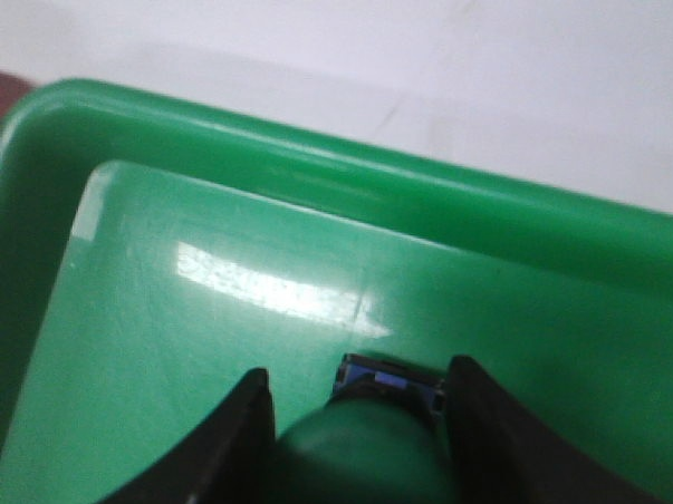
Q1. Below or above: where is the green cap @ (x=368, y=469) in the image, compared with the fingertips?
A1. The green cap @ (x=368, y=469) appears below the fingertips in the image.

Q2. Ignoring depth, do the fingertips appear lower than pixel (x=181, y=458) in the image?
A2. Nope.

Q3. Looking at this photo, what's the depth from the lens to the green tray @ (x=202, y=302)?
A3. Looks like 18.7 cm.

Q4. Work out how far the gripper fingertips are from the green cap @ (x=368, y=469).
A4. Roughly 2.6 cm.

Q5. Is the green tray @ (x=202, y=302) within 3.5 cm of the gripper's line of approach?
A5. Nope

